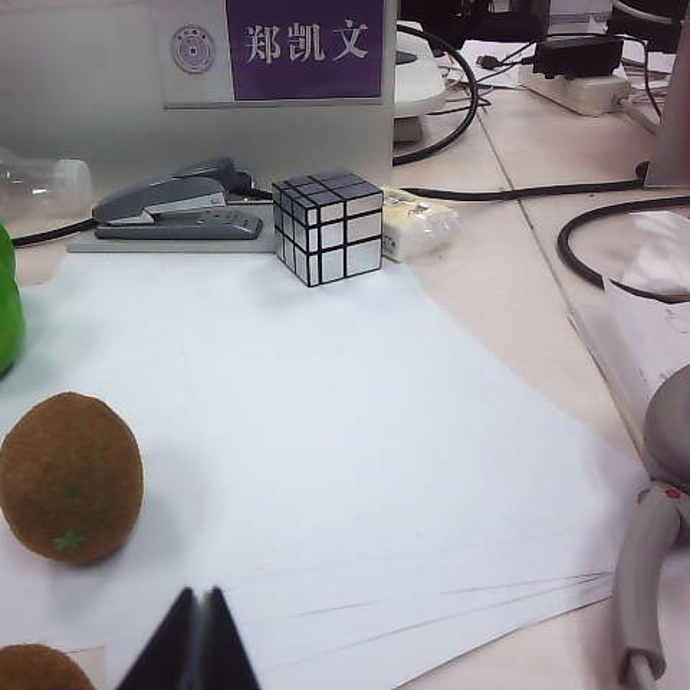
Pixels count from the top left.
Input: Relative to the hand, does the stapler located at [190, 204] fall on the left or right? Answer in JSON.
Output: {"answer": "left"}
Input: how far forward must the claw go to be level with the stapler located at [190, 204]
In cm, please. Answer in JSON.
Output: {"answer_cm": 43.2}
